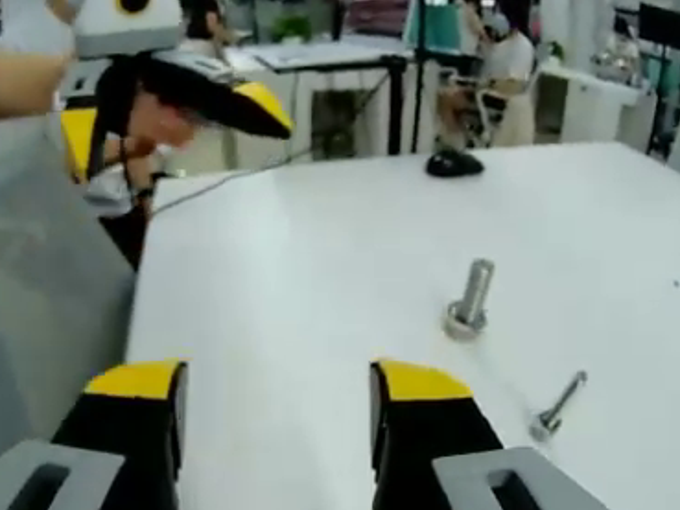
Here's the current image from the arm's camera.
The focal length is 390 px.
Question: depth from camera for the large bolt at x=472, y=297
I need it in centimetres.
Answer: 29.7 centimetres.

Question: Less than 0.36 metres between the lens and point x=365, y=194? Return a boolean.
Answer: false

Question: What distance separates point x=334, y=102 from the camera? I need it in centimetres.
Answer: Depth: 242.2 centimetres.

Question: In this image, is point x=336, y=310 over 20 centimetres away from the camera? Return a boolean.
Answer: true

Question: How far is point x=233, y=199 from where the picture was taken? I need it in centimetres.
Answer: It's about 51.0 centimetres away.

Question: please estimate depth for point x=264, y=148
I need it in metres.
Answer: 2.320 metres from the camera.

